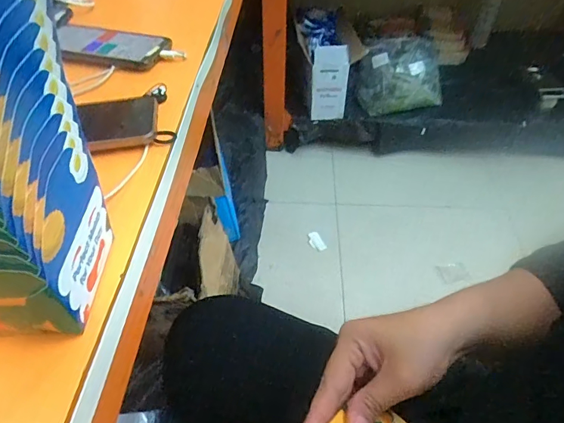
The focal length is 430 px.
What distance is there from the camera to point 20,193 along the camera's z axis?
212mm

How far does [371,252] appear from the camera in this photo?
1497 millimetres

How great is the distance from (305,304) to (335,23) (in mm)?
1117

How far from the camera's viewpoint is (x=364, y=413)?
0.303 meters

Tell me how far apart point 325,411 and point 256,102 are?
1.495 meters

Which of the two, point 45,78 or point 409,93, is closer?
point 45,78

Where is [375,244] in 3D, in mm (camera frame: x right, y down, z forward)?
(327, 115, 1511)

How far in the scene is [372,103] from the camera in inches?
61.17

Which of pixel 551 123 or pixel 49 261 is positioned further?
pixel 551 123

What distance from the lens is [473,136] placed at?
5.066 ft

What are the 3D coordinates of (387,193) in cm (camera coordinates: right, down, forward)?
(37.7, -6.5, 154.5)

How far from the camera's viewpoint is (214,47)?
66.7 centimetres

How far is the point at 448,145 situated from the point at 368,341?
55.98 inches

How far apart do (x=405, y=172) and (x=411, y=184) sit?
2.17 inches

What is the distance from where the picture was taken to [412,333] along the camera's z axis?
0.316m

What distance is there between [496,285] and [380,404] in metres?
0.148

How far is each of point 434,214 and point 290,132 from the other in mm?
614

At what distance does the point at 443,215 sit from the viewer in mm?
1525

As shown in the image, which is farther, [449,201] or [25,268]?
[449,201]

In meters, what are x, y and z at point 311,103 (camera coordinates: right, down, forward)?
(0.108, -0.397, 1.594)

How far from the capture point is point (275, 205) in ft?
4.812

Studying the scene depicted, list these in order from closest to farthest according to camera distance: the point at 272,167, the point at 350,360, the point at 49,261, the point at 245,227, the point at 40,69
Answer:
the point at 40,69, the point at 49,261, the point at 350,360, the point at 245,227, the point at 272,167

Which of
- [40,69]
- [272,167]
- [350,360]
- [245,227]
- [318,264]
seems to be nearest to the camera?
[40,69]
